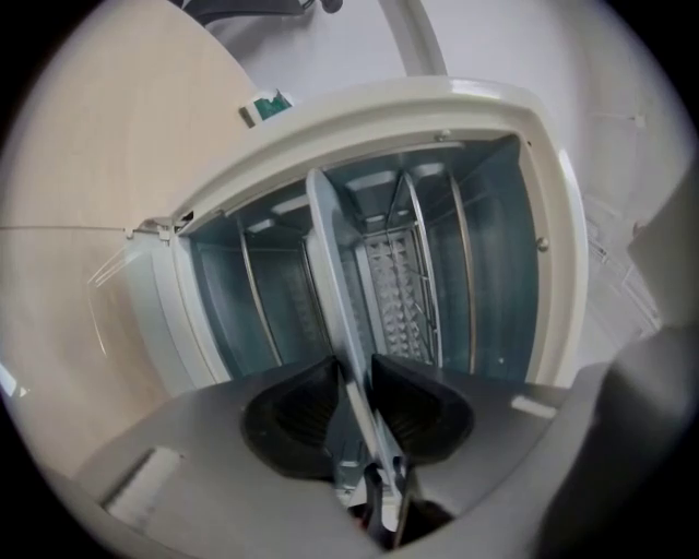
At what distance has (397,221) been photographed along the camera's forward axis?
8.77 inches

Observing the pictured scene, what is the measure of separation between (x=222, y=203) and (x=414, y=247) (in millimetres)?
284

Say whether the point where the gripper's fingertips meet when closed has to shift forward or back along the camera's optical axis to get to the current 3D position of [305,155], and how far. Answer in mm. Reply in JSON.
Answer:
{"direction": "back", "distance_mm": 50}

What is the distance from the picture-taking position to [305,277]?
295 millimetres

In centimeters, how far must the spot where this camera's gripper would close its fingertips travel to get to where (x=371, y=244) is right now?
22.2

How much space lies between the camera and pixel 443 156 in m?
0.07

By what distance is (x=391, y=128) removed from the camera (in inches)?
2.05

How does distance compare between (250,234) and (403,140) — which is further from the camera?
(250,234)

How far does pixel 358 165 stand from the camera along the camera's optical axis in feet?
0.24

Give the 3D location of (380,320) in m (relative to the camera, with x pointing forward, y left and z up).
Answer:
(0.309, -0.053, -0.080)

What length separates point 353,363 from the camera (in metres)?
0.09

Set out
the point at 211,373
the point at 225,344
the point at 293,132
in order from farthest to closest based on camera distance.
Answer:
the point at 225,344, the point at 211,373, the point at 293,132

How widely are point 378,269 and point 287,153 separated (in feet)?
0.84

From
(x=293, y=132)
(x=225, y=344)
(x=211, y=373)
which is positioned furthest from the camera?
(x=225, y=344)

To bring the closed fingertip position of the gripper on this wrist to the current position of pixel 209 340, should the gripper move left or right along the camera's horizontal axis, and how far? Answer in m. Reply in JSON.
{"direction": "left", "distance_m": 0.109}

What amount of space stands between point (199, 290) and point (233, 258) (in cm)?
4.8

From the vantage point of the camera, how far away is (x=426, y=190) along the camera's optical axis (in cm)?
11.3

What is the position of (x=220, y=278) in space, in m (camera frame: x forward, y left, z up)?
(0.113, 0.108, 0.000)

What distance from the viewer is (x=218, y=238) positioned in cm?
10.6

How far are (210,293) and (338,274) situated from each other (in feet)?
0.34

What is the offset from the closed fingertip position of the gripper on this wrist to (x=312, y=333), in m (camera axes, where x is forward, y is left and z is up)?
(0.173, 0.080, -0.044)

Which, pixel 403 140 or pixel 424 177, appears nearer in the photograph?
pixel 403 140

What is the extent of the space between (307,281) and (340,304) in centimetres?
22.7

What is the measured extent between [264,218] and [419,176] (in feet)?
0.36

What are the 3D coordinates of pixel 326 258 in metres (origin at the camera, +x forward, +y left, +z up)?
(0.080, 0.013, 0.010)

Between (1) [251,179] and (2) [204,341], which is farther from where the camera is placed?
(2) [204,341]

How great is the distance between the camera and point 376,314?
30.3 centimetres
